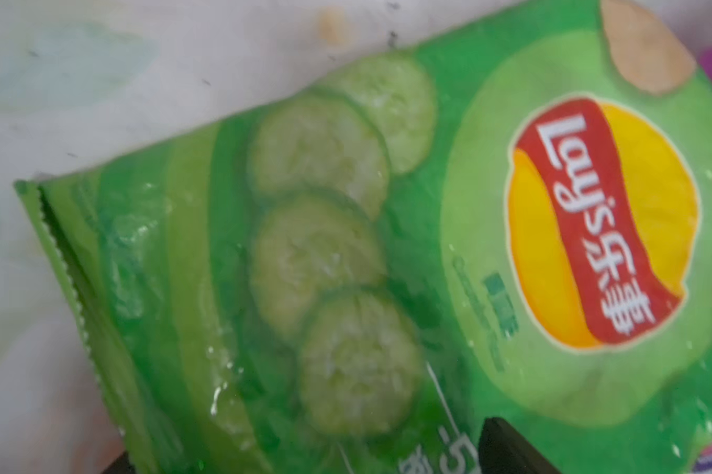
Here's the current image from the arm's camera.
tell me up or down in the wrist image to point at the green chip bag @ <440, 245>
up
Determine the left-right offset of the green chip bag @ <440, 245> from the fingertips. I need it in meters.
0.026 right
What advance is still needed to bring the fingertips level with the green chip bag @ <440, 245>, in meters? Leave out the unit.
0.014
